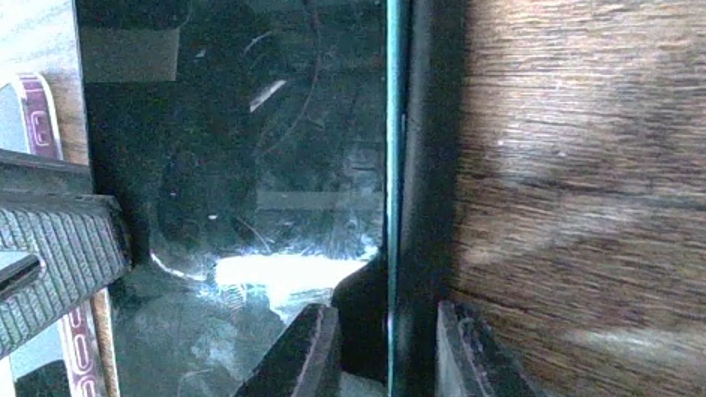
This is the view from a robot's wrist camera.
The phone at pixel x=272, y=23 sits 5.4 centimeters from the gripper's fingertips.
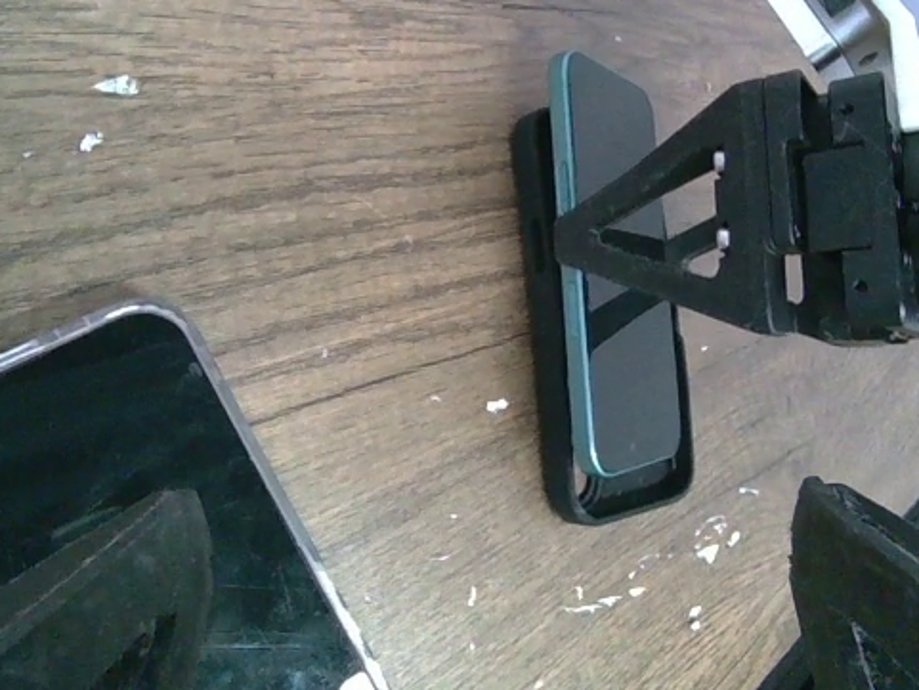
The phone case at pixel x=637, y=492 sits 20.2 centimeters from the gripper's fingertips.
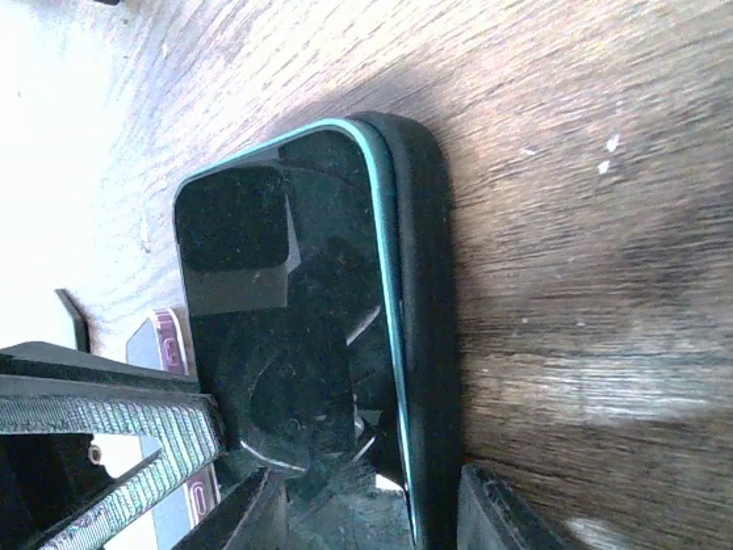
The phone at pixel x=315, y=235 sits 5.1 centimeters from the gripper's fingertips.
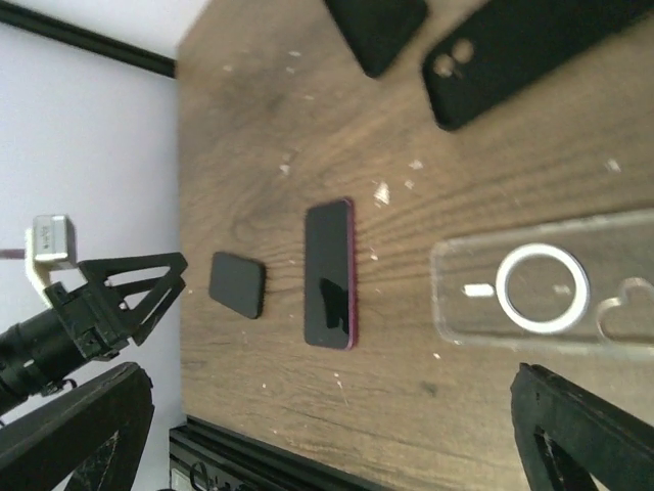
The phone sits 30.5 centimeters from the gripper's fingertips.
